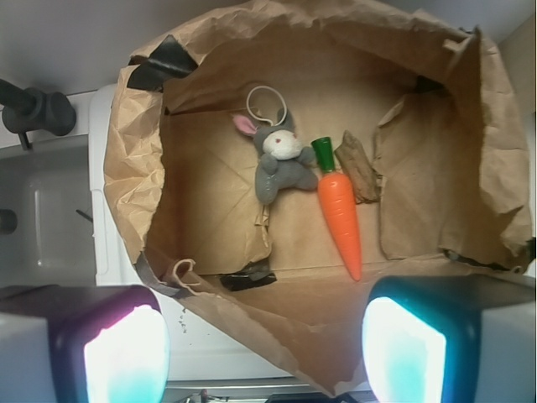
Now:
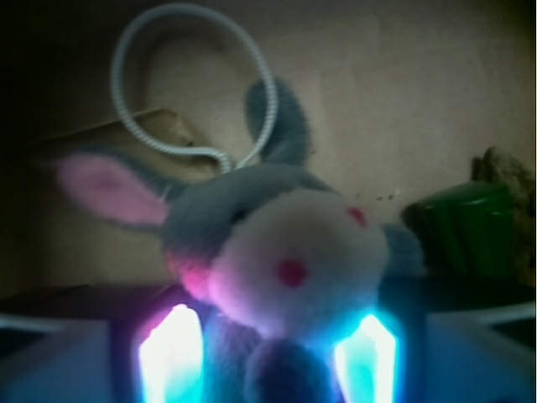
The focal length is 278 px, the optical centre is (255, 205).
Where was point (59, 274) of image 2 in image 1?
[218, 150]
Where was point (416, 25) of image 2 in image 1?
[331, 94]
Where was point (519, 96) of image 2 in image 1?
[363, 117]
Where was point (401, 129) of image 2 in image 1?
[321, 123]
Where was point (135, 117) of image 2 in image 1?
[250, 108]
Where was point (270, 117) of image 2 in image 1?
[284, 115]
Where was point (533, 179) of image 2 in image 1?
[355, 139]
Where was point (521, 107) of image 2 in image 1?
[363, 120]
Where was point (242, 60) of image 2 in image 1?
[279, 99]
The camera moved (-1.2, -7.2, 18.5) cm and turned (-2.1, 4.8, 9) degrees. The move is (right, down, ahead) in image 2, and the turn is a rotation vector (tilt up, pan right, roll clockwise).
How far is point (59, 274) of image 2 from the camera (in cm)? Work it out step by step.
In image 1: (218, 150)
Lens distortion: too large to triangulate
Depth ~ 7.1 cm
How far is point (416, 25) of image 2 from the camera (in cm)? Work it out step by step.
In image 1: (331, 94)
Lens distortion: too large to triangulate
Depth ~ 7.1 cm
